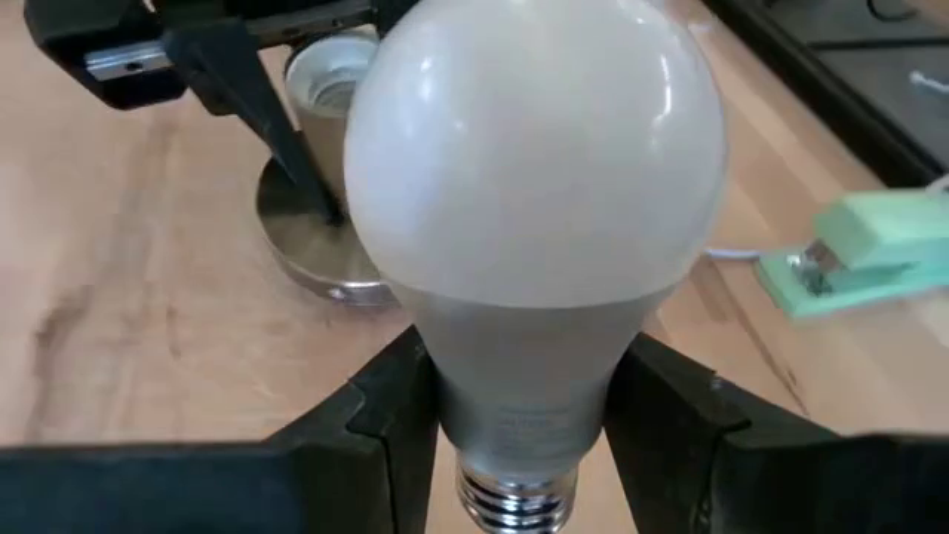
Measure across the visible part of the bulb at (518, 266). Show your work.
Actual size ≈ 4.3 cm
Edge pixels: (377, 266), (690, 266)
Size in pixels = 690 − 377 = 313 px
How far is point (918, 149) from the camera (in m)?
0.293
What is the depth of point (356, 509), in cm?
5.1
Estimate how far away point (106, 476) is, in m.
0.035
